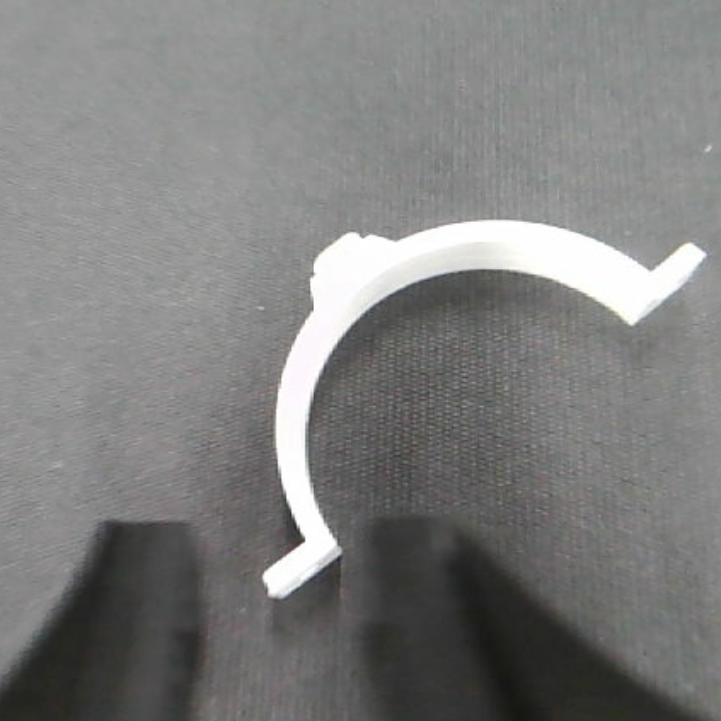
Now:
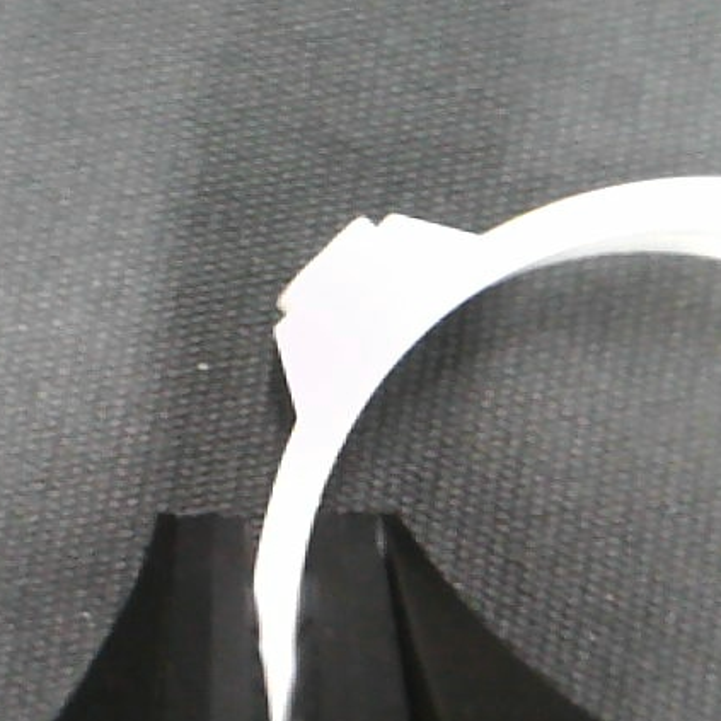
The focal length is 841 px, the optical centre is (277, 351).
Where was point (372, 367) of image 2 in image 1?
[377, 271]
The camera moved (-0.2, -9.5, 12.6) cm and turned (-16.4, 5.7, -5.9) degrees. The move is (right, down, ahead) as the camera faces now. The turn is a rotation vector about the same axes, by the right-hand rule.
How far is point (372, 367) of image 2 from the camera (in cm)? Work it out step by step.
Match in image 1: (377, 271)
Lens distortion: small
With the camera's turn undone = (377, 271) rotated by (16.4, -5.7, 5.9) degrees = (318, 23)
Shift in y = 23 - 367 = -344 px
Pixels from centre = 23 - 351 = -328 px
Depth = (focal length * move down - pixels from centre * move ahead) / shift = (841 * (-9.5) - (-328) * 12.6) / (-344) = (-7989.5 - (-4132.8)) / (-344) = -3856.7 / (-344) = 11.2 cm
